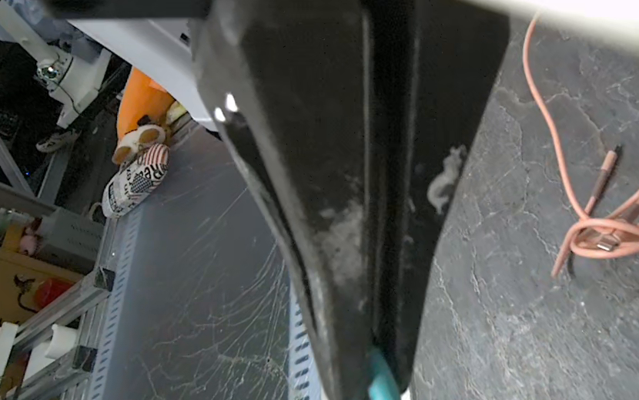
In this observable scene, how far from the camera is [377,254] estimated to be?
0.11 meters

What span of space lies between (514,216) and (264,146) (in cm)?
30.8

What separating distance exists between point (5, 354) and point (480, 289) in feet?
2.66

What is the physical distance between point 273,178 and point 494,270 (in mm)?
296

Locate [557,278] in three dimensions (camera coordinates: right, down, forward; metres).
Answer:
(0.158, 0.049, 0.322)

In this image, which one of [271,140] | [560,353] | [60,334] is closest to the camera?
[271,140]

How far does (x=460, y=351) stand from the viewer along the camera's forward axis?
0.36 m

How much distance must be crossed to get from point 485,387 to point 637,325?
0.344 ft

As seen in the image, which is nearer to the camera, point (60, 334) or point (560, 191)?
point (560, 191)

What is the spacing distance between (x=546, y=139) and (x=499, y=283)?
108mm

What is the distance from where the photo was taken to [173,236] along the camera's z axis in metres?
0.76

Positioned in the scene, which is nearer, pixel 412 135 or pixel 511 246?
pixel 412 135

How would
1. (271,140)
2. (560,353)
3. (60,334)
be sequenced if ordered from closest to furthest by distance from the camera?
(271,140)
(560,353)
(60,334)

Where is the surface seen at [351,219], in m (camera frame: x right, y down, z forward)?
(0.007, 0.003, 0.103)

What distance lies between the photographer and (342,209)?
0.10m

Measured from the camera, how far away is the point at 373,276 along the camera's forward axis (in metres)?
0.11

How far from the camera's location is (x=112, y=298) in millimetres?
815

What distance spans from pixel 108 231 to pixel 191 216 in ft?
0.85

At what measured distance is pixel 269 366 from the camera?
500mm

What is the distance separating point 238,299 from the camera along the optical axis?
583mm

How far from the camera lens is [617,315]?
0.933 feet

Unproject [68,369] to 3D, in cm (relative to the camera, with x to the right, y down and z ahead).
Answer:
(-31.4, 20.4, 74.7)

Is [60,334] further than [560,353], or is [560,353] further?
[60,334]
